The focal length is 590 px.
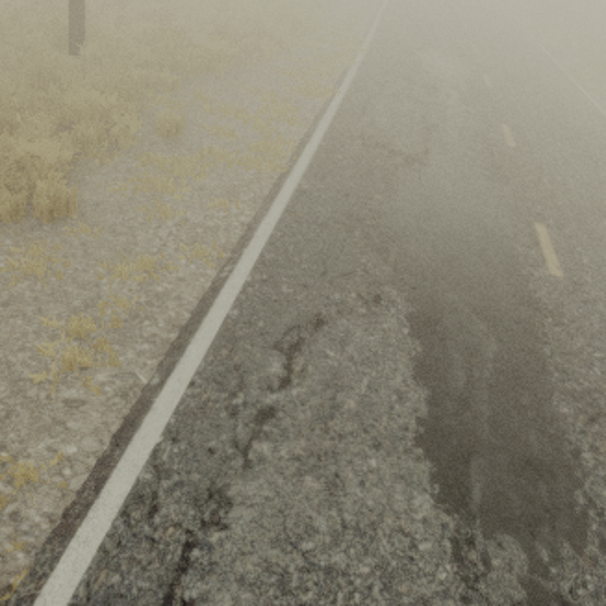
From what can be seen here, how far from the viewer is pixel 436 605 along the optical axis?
3.71 meters

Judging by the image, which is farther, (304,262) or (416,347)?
(304,262)

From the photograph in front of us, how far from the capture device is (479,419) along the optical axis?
16.5 ft

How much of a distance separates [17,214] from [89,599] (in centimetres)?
441

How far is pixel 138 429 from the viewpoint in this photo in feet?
14.5

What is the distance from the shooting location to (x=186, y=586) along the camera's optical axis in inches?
141

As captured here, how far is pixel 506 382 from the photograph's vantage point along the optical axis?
18.0 feet

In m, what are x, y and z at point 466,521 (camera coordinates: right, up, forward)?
(1.13, -1.47, 4.20)

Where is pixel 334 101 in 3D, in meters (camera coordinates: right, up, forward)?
(0.66, 4.17, 11.77)

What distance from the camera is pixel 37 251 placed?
19.6ft

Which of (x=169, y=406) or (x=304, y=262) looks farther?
(x=304, y=262)

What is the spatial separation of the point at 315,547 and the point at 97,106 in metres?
6.64

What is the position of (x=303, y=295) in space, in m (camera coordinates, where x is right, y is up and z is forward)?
(0.01, 0.10, 6.03)

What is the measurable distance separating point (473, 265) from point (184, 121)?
191 inches

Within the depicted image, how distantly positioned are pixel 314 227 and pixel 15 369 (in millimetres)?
3702

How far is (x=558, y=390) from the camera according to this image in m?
5.53

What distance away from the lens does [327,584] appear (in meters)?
3.70

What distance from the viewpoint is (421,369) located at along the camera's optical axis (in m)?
5.40

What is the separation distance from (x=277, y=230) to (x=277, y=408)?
285cm

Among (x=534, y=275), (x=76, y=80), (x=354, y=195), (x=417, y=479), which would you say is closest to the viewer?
(x=417, y=479)

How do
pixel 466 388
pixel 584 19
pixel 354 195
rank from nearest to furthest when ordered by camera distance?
pixel 466 388 < pixel 354 195 < pixel 584 19

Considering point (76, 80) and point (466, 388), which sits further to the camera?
point (76, 80)

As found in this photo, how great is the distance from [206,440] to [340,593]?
54.3 inches
